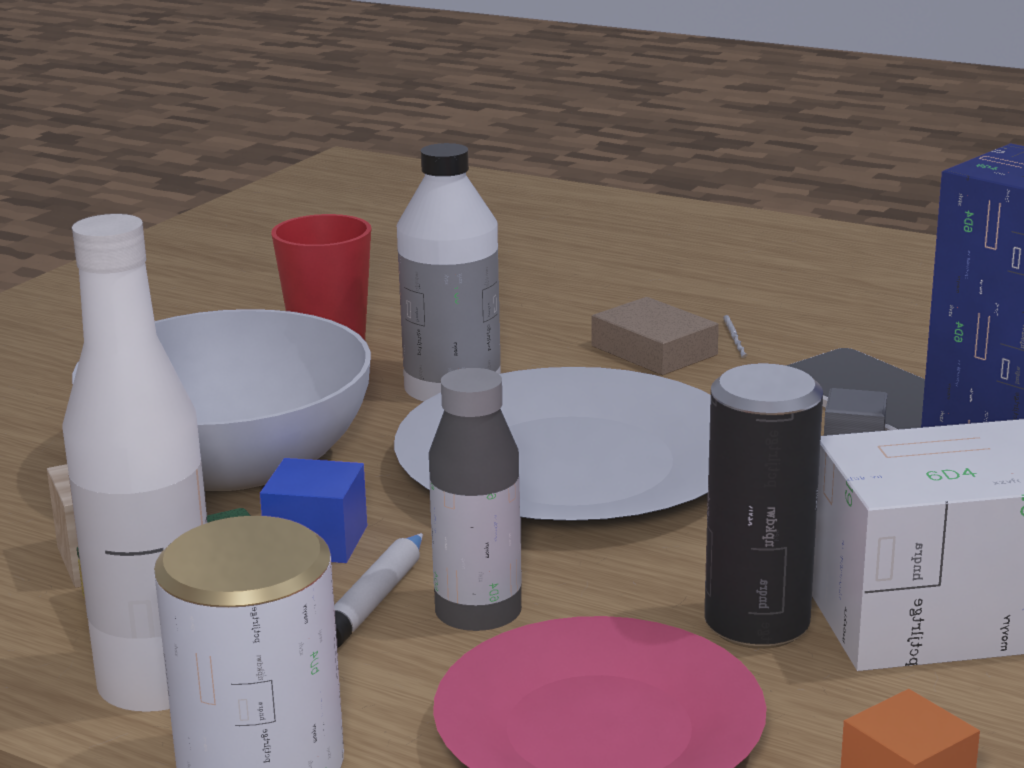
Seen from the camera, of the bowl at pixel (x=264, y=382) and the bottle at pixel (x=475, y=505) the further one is the bowl.
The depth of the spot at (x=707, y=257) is 1406 millimeters.
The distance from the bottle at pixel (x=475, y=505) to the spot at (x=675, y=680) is 128 millimeters.
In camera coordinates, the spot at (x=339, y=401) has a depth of 1015 millimeters.
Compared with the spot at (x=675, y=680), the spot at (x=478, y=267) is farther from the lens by 284 millimeters.
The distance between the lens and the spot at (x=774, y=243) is 1433 millimeters.
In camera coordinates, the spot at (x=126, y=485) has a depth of 791 millimeters.
